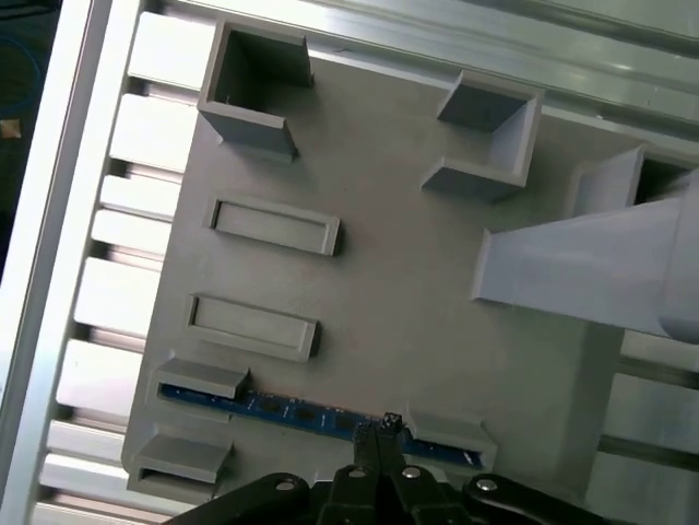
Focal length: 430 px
> Of the point at (540, 234) and the grey fixture at (393, 275), which sits deeper in the scene? Format: JSON
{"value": "grey fixture at (393, 275)"}
> what is distance between the point at (322, 22) and the small cradle block at (442, 428)
Use millimetres. A rough figure will do. Format: JSON
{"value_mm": 193}
> What is the distance between the camera and the small cradle block at (442, 428)? Use millimetres. A rough figure will do. Format: JSON
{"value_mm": 185}
> Give me the direct distance from the point at (223, 342) to the grey fixture at (393, 275). Use millimetres. A rough figure will do. Format: JSON
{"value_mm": 81}
> Depth of the point at (459, 130) from the viewer? Use millimetres. A rough figure will do. Format: JSON
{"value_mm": 198}
> Along the viewing direction, how far away is the point at (441, 384)? Use millimetres. A rough figure will do. Format: JSON
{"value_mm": 201}
> Checking: how far is the point at (459, 130) from the point at (163, 328)? Use millimetres. A rough figure will do. Format: JSON
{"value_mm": 163}
